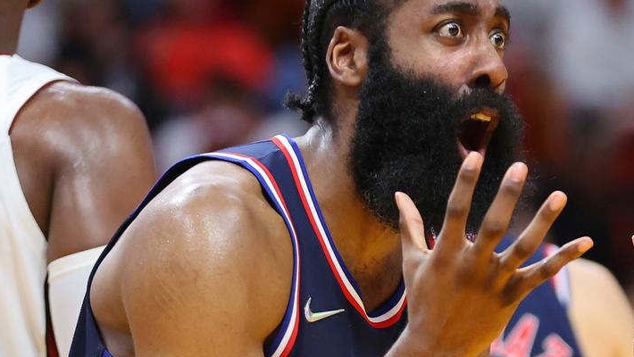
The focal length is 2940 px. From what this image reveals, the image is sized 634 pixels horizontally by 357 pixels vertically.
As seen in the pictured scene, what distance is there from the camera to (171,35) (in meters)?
17.5

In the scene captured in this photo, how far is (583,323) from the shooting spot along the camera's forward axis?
28.5 feet

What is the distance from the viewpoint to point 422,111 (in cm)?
596

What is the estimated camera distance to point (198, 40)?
57.4ft

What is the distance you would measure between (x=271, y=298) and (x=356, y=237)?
27.1 inches

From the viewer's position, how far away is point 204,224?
5329mm

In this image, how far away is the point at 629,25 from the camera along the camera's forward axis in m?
19.3

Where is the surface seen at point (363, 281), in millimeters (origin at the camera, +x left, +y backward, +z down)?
(-98, -6163, 216)

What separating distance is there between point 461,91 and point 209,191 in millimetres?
667

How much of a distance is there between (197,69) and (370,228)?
11.1 meters

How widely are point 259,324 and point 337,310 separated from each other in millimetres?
461

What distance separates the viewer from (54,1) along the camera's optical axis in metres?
17.5

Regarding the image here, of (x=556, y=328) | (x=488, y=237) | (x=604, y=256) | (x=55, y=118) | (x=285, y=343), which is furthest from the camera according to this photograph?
(x=604, y=256)

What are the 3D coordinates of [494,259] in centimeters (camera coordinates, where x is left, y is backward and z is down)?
(-29, -476, 13)

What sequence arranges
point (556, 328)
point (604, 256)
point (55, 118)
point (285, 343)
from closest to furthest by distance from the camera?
point (285, 343) → point (55, 118) → point (556, 328) → point (604, 256)

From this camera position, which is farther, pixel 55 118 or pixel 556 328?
pixel 556 328

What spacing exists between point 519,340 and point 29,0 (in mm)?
1975

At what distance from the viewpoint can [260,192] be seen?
5.78 metres

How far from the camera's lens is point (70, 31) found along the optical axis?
17.0 m

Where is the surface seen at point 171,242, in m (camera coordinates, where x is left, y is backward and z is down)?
(0.26, -5.28, 0.11)

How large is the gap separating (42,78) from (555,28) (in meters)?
12.7

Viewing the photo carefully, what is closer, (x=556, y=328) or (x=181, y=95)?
(x=556, y=328)

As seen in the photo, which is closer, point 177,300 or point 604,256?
point 177,300
